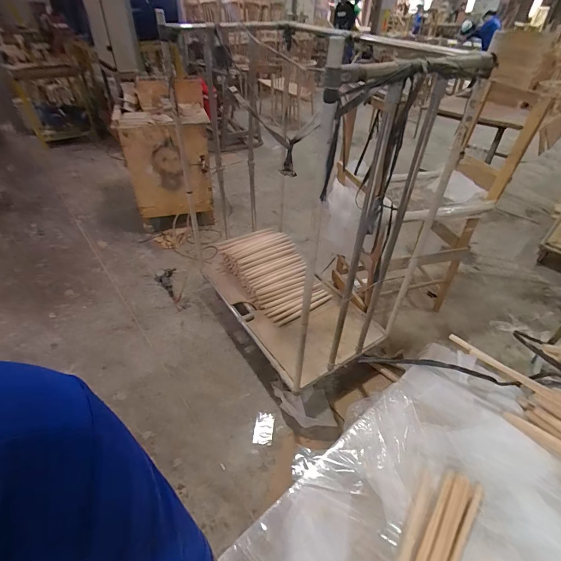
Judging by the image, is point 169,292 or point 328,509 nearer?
point 328,509

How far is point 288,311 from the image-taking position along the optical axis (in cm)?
173.4

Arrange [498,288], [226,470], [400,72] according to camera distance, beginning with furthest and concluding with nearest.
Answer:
[498,288] > [226,470] > [400,72]

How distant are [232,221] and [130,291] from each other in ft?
3.848

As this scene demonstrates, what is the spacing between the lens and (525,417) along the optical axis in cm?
70.8

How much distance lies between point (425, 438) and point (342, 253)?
1.371 meters

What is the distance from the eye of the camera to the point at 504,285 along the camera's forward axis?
7.621ft

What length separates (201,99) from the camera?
7.895 ft

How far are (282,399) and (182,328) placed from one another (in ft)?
2.356

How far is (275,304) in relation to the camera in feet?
5.746

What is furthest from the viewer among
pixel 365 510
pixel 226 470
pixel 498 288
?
pixel 498 288

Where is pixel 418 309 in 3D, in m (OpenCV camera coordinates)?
(0.875, 0.186, 2.083)

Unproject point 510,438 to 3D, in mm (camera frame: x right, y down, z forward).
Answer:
(472, 325, 672)

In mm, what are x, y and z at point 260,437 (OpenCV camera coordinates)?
(-87, 681, 1421)

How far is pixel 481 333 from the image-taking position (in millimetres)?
1949

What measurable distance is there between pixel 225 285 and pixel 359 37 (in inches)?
52.06

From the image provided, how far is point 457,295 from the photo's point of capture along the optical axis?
203.3 centimetres

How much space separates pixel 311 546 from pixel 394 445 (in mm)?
239

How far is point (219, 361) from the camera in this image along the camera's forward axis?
172.2 centimetres

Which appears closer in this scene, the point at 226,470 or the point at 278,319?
the point at 226,470

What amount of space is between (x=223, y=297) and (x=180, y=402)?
24.79 inches

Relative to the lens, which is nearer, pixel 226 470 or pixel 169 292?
pixel 226 470

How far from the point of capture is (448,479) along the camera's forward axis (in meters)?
0.597
